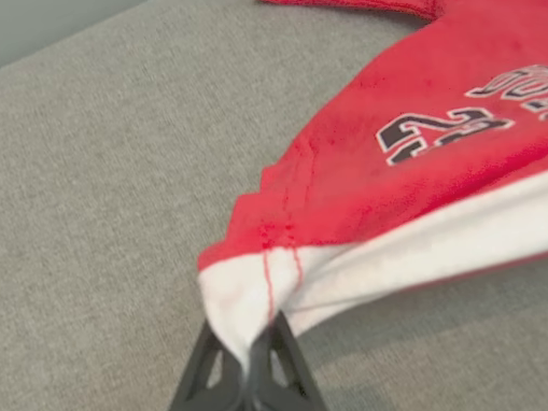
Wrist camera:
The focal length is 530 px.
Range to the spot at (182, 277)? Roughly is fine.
Roughly 21 cm.
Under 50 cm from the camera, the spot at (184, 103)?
Yes
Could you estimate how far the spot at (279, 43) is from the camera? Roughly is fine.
It's about 27 cm away.
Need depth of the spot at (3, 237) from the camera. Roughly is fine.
Approximately 23 cm.
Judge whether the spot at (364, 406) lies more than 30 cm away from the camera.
No
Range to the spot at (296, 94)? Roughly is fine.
25 cm, roughly.
